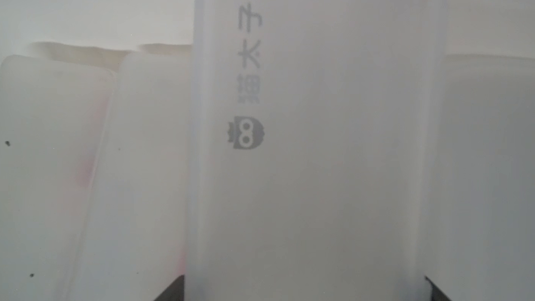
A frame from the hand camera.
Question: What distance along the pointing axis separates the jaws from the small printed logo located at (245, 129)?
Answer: 1.1 cm.

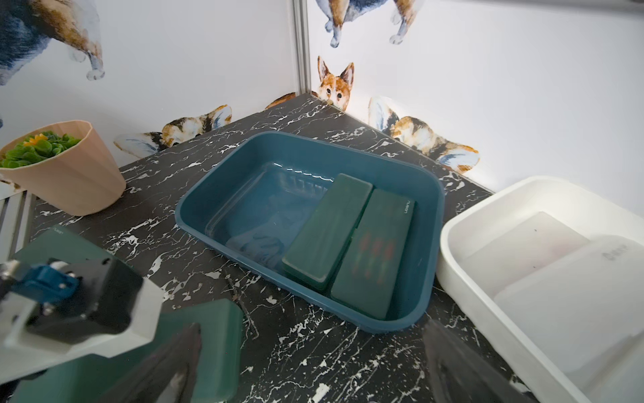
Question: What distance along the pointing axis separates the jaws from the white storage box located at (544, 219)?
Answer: 22.5 cm.

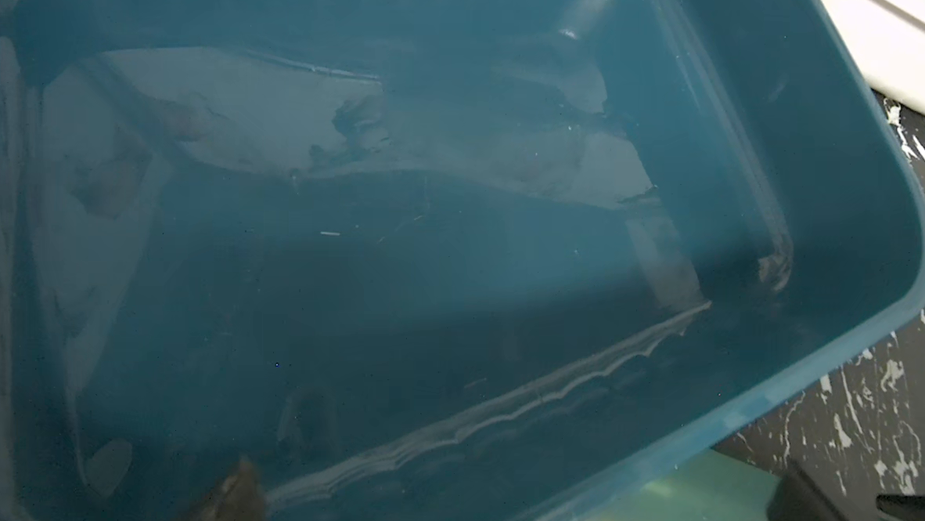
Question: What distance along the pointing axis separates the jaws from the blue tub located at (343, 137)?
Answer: 13.5 cm.

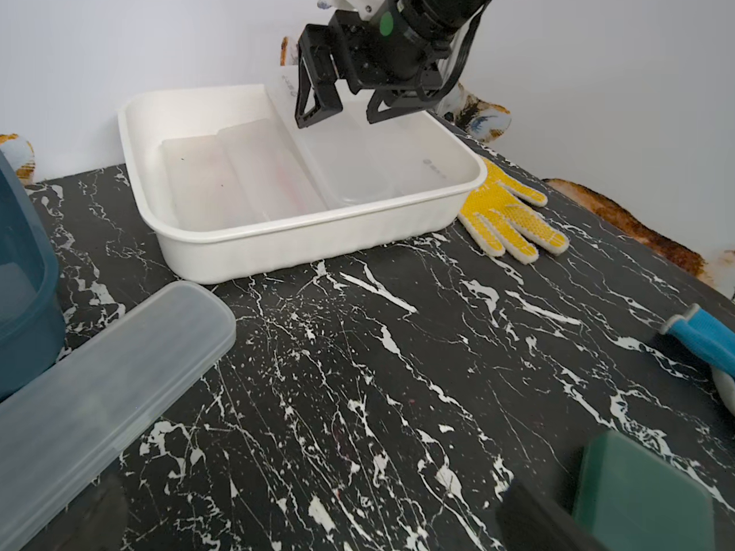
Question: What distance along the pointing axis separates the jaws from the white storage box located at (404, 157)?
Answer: 39.3 cm.

